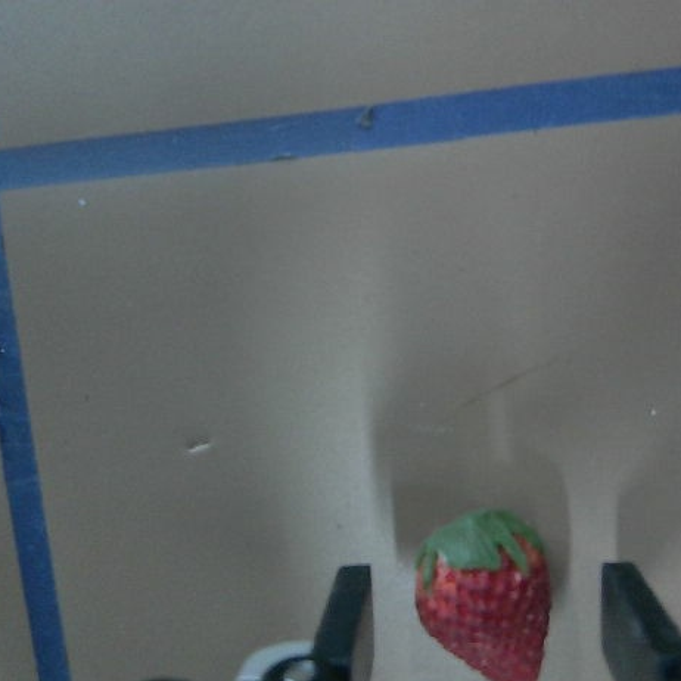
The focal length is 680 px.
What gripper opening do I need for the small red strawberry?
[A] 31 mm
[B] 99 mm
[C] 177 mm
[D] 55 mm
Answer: [A]
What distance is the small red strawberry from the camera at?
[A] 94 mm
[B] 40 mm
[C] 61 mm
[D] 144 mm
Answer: [D]
